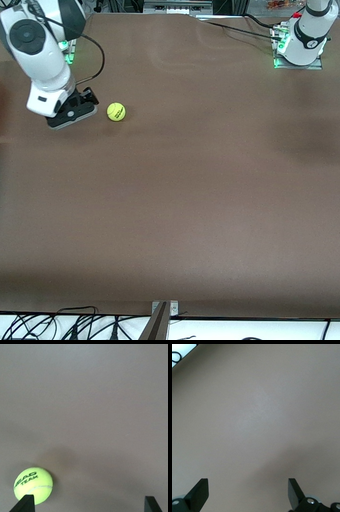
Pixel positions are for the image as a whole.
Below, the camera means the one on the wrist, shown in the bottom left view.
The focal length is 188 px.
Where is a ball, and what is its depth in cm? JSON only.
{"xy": [32, 485], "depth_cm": 31.4}
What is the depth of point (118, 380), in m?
0.343
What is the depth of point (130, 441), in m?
0.363
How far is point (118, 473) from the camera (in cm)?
37.4
